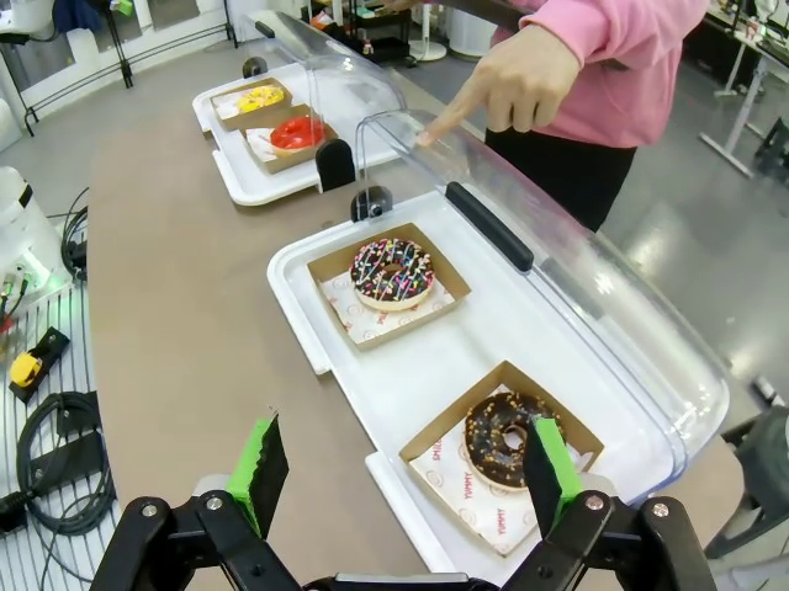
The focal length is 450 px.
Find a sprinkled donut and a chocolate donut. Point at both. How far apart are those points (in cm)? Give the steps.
Sprinkled donut: pixel (392, 276), depth ≈ 48.2 cm
Chocolate donut: pixel (502, 413), depth ≈ 39.2 cm
Gap in the image plane ≈ 16.4 cm
Depth gap = 48.2 - 39.2 = 9.0 cm
Straight-line distance = √(gap in the image plane² + depth gap²) = √(16.4² + 9.0²) = 18.7 cm
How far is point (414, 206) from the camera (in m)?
0.583
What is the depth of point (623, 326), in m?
0.262
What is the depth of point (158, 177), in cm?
68.5
